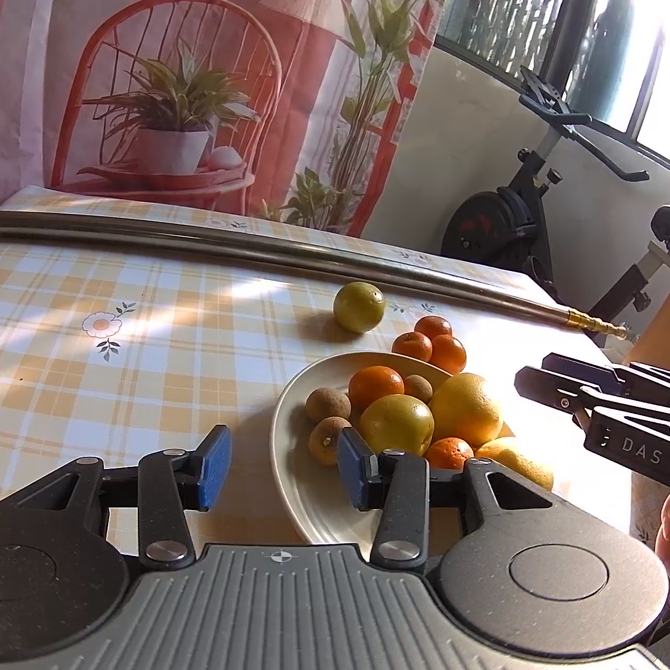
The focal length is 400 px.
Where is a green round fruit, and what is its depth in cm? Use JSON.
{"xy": [359, 307], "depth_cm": 33.8}
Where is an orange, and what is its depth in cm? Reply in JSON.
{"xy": [375, 386], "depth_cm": 25.6}
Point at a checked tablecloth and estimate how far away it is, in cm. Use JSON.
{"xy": [25, 364], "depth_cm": 22.9}
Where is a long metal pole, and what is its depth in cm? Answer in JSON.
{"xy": [236, 247], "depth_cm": 39.2}
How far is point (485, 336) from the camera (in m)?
0.422
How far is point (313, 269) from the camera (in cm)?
41.7
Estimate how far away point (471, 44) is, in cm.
117.2
